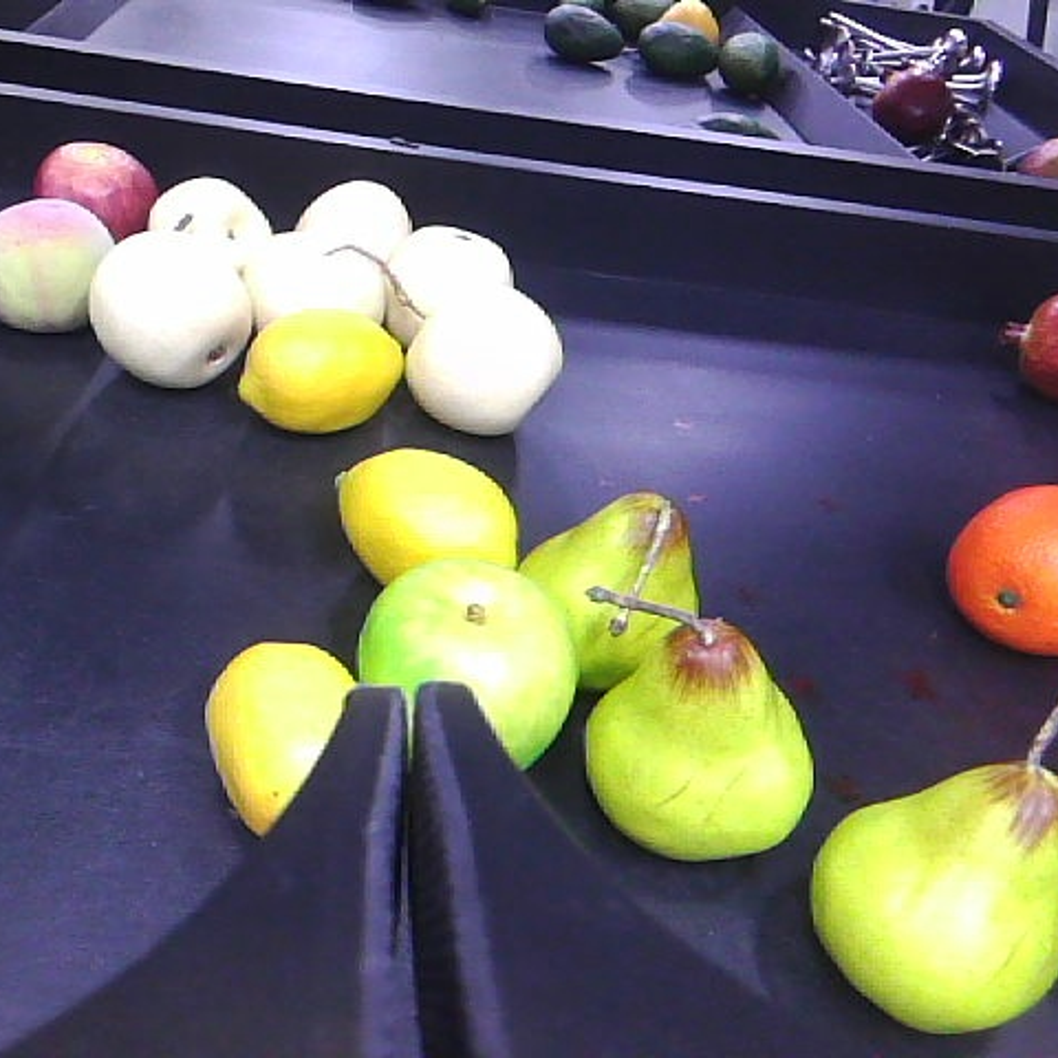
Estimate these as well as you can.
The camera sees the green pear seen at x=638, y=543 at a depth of 41.7 centimetres.
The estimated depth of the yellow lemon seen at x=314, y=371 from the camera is 55.5 centimetres.
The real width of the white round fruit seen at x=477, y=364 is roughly 7.5 centimetres.
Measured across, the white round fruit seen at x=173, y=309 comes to 8.3 centimetres.
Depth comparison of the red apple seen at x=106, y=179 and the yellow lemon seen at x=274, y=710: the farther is the red apple.
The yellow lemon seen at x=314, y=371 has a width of 8.5 centimetres.
